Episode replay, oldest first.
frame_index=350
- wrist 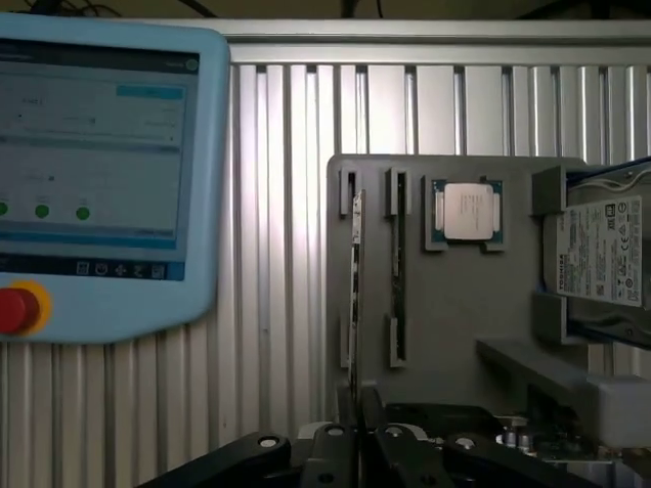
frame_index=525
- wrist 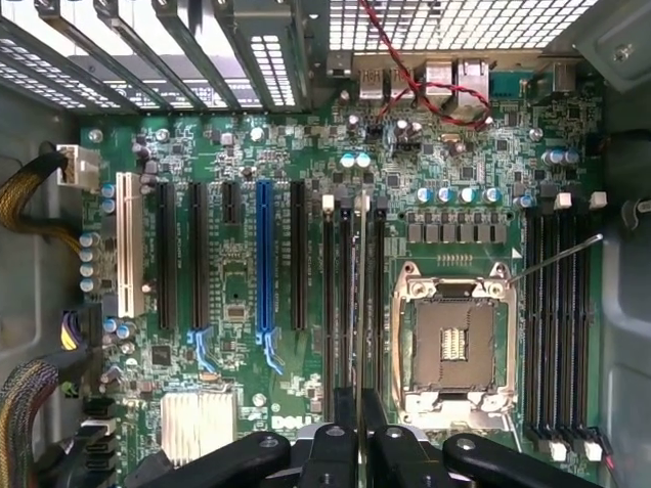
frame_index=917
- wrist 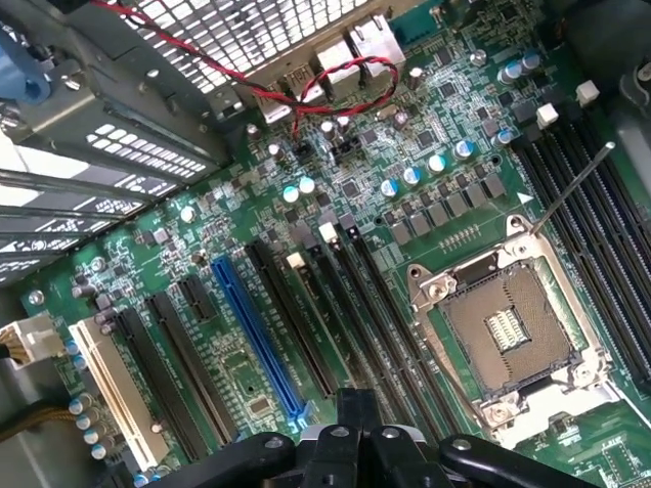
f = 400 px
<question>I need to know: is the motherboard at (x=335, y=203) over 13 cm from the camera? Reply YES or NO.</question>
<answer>YES</answer>
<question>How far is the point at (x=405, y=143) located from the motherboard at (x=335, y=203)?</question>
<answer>approx 4.7 cm</answer>
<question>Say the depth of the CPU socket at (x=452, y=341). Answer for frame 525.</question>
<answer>24.9 cm.</answer>
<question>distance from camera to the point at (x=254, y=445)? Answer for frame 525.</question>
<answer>Looks like 9.0 cm.</answer>
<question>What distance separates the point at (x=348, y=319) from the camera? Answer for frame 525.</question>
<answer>24.8 cm, roughly.</answer>
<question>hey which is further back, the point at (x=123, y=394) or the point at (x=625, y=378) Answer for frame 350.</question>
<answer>Probably the point at (x=123, y=394).</answer>
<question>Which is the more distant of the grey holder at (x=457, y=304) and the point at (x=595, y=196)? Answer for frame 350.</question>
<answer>The grey holder at (x=457, y=304) is farther.</answer>
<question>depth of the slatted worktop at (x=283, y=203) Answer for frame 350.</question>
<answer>32.0 cm.</answer>
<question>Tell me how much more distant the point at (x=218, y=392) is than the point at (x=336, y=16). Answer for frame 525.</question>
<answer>My estimate is 7.1 cm.</answer>
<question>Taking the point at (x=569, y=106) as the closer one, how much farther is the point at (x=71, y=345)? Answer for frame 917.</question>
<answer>The point at (x=71, y=345) is 3.2 cm farther back.</answer>
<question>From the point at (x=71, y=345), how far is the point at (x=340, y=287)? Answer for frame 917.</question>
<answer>Estimated: 14.9 cm.</answer>
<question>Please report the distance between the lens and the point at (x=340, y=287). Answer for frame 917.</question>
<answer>I'd say 20.7 cm.</answer>
